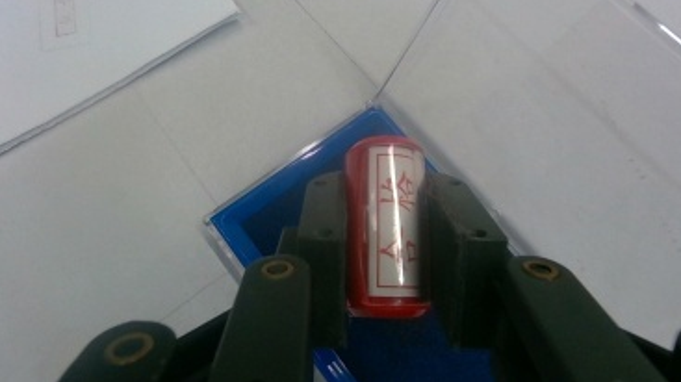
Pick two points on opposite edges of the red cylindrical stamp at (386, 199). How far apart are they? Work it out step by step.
Real span ≈ 4.4 cm
Edges: (385, 136), (388, 316)
Apparent span = √((388 − 385)² + (316 − 136)²) = 180 px
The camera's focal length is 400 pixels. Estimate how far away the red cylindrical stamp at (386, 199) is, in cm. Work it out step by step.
Distance = focal length × real span ÷ apparent span = 400 × 4.4 ÷ 180 = 9.8 cm
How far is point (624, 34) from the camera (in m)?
0.214
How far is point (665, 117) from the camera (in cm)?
19.9
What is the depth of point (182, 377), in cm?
6.2
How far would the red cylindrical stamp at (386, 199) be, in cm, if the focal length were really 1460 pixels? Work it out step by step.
Distance = focal length × real span ÷ apparent span = 1460 × 4.4 ÷ 180 = 35.7 cm
